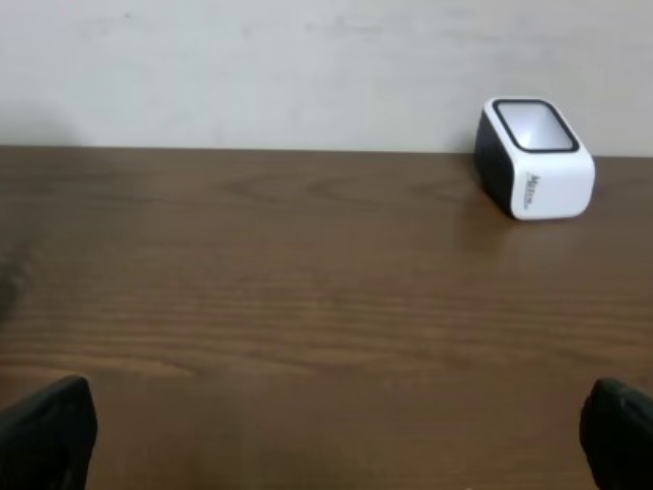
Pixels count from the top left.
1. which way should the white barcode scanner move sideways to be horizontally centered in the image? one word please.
left
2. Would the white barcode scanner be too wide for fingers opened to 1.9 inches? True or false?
true
